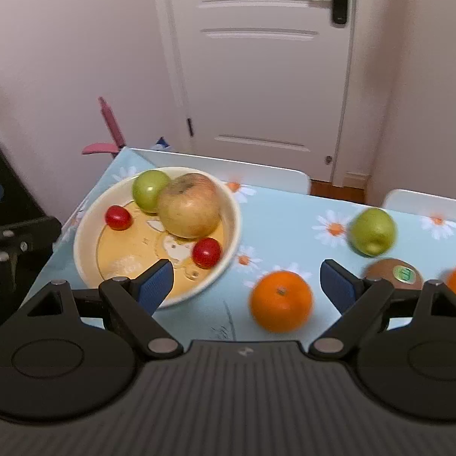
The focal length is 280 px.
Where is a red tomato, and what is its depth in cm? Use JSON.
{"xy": [207, 252], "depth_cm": 27.9}
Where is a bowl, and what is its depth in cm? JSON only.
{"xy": [231, 237], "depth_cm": 29.6}
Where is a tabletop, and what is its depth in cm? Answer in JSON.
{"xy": [278, 229], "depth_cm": 33.3}
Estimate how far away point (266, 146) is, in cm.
141.1
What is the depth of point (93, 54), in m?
0.766
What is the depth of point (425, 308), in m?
0.066
